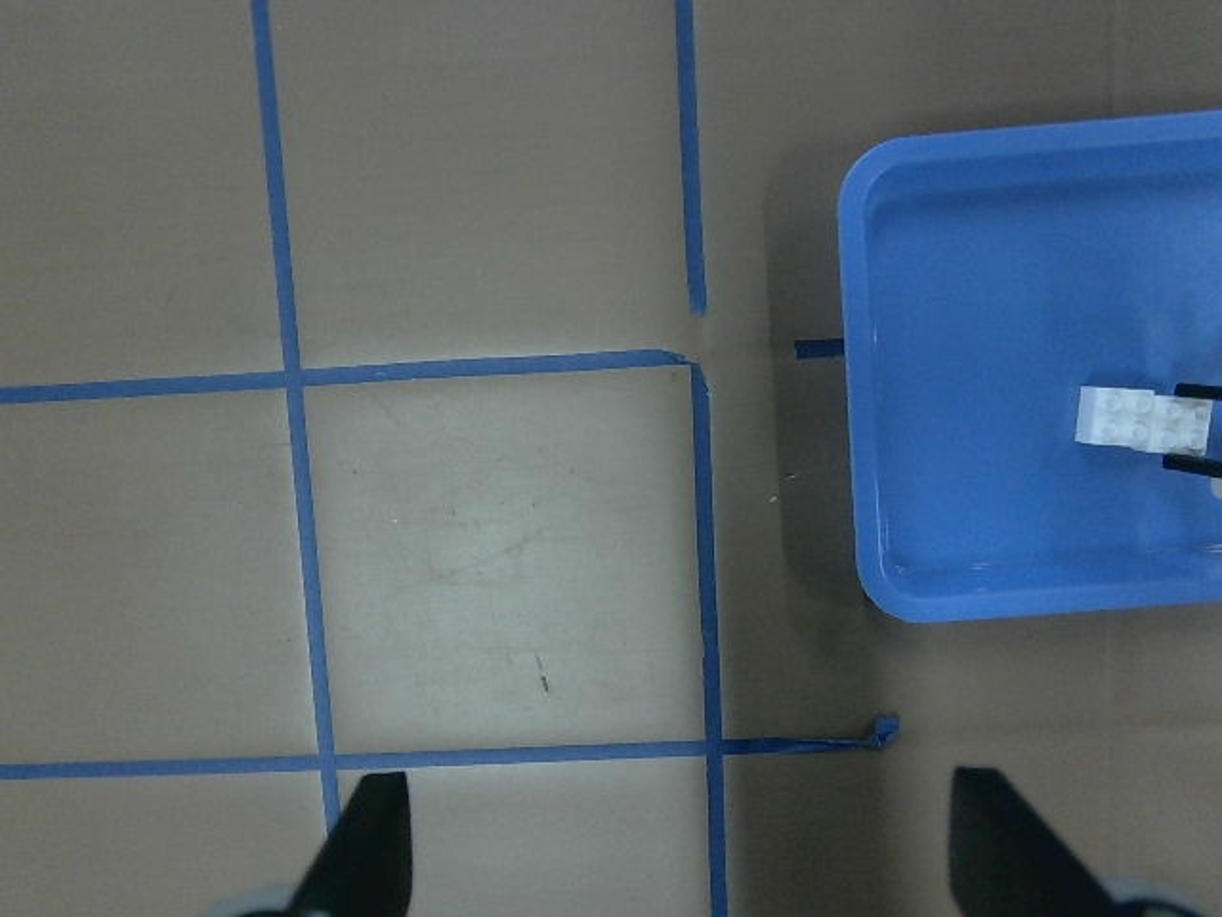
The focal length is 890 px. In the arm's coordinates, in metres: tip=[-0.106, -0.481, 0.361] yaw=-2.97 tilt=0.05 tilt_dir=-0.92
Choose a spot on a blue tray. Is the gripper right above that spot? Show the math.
Blue tray: pixel (1024, 266)
Where the gripper would land: (656, 514)
Gap right in the image ≈ 0.214 m
Gap up in the image ≈ 0.139 m
Image right, in the arm's axes = (cos(yaw), sin(yaw)) = (cos(-2.97), sin(-2.97)) = (-0.985, -0.171)
Image up, in the arm's axes = (-sin(yaw), cos(yaw)) = (0.171, -0.985)
Move = gap right * image right + gap up * image up = 0.214 * (-0.985, -0.171) + 0.139 * (0.171, -0.985) = (-0.187, -0.174) m
New position = tip + move = (-0.106, -0.481) + (-0.187, -0.174) = (-0.293, -0.655) m
Distance to move = sqrt((-0.187)^2 + (-0.174)^2) = 0.255 m
Lined up (within 0.02 m)? 0.255 >= 0.02, so no
